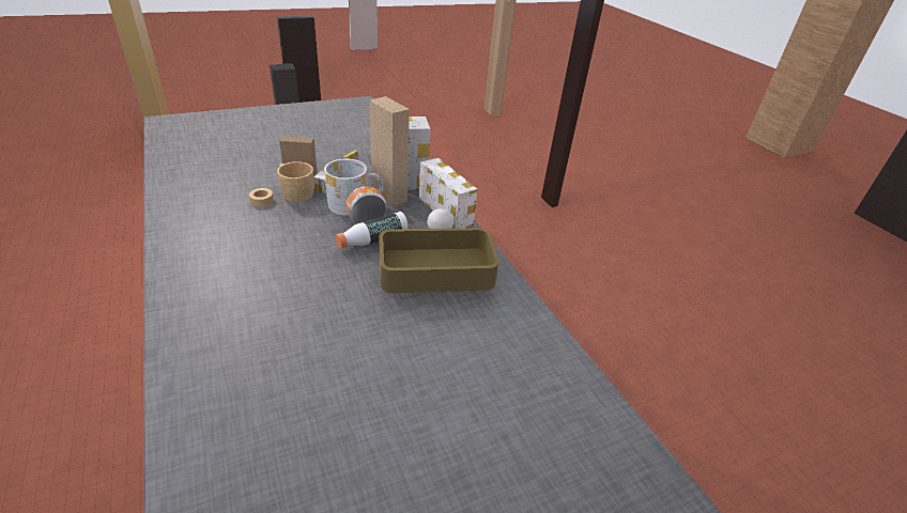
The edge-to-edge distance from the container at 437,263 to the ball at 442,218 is 3.6 centimeters.
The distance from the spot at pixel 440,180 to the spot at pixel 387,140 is 14.2 centimeters.
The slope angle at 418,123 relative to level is 1°.
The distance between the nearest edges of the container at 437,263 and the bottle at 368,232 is 2.6 centimeters.
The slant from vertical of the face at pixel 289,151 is 0°.
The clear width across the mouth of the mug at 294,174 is 7.3 centimeters.
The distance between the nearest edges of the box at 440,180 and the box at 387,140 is 3.3 centimeters.
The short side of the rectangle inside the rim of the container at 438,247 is 11.8 centimeters.
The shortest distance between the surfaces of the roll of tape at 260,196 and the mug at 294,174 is 2.1 centimeters.
